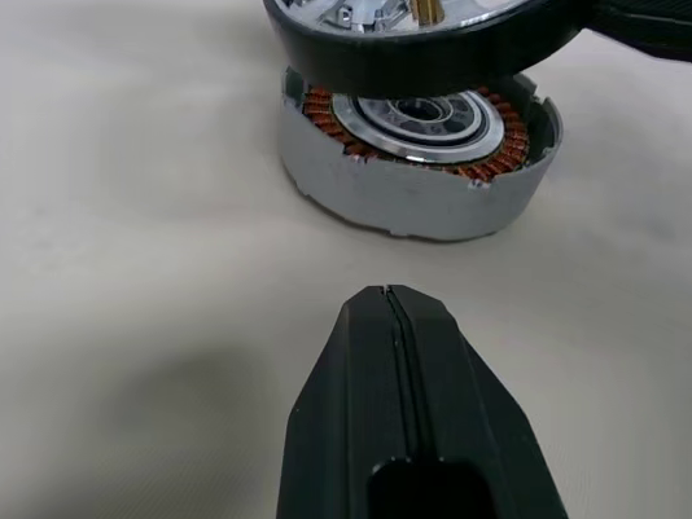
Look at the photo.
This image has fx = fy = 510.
From the camera, how far is the spot at pixel (x=398, y=121)? No need to be exact. Around 0.16 m
From the camera, how far is the spot at pixel (x=438, y=159)? No need to be exact. Around 0.16 m
From the camera, how far is the spot at pixel (x=25, y=496)? No need to be exact. Around 0.10 m
From the camera, how far is the spot at pixel (x=250, y=267)? No need to be exact. Around 0.15 m
From the camera, how far is the spot at pixel (x=644, y=243)? No need to be exact. Around 0.18 m
From the camera, how far is the spot at pixel (x=157, y=444)? No need to be exact. Around 0.11 m
What depth does the camera see the spot at pixel (x=148, y=414) at? No need to be exact. Around 0.11 m
Not the pixel distance, the real one: how far is the spot at pixel (x=250, y=267) from the spot at pixel (x=644, y=243)? No need to be exact. Around 0.13 m
